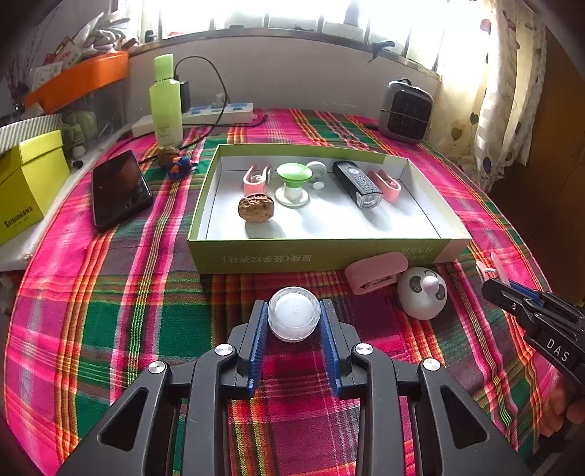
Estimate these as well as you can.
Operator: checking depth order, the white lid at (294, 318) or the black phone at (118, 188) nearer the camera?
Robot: The white lid
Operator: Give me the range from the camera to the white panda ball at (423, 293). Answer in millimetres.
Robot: 143 millimetres
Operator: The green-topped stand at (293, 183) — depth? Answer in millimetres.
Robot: 200 millimetres
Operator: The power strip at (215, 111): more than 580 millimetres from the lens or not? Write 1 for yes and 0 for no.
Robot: 0
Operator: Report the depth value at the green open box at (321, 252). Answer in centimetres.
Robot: 14.9 centimetres
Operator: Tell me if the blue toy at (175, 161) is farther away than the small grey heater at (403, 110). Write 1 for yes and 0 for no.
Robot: 0
